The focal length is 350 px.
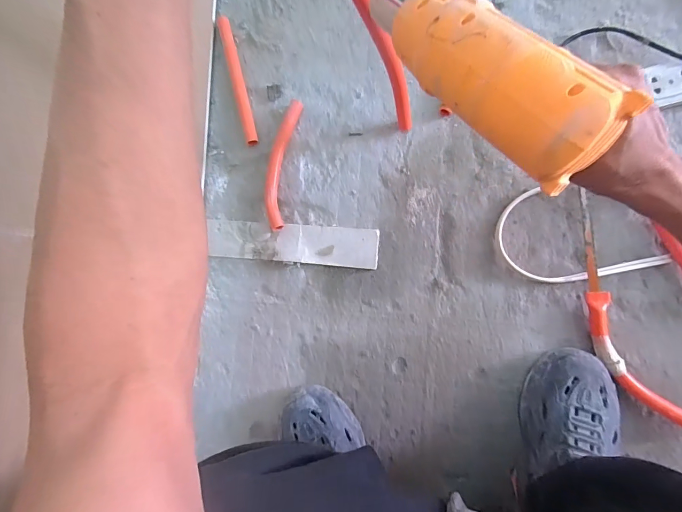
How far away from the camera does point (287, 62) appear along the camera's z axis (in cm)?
59.9

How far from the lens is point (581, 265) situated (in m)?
0.52

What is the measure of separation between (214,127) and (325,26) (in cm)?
25.7

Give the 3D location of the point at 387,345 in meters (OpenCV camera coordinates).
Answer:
(0.073, 0.142, 0.552)

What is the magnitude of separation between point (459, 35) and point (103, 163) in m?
0.24

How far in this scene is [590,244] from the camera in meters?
0.50

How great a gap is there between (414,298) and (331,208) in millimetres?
195

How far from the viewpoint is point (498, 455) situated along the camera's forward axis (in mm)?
525

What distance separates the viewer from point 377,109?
0.57m

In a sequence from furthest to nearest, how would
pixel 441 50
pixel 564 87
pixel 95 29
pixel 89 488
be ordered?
pixel 441 50 > pixel 564 87 > pixel 95 29 > pixel 89 488

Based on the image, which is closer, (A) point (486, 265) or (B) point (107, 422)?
(B) point (107, 422)

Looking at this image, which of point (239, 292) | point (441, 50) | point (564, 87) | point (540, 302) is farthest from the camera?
point (239, 292)

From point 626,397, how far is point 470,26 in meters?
0.55

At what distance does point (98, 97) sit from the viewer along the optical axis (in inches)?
6.13

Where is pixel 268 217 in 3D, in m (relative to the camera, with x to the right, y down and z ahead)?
(-0.119, -0.063, 0.569)

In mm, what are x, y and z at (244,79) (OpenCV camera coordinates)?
(-166, -303, 601)

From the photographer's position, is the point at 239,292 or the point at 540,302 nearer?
the point at 540,302

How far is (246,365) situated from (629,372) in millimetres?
569

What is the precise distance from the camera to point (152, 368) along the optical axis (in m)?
0.17

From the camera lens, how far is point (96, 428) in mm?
143

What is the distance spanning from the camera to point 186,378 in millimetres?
185

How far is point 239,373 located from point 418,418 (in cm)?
29.7

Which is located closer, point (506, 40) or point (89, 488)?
point (89, 488)
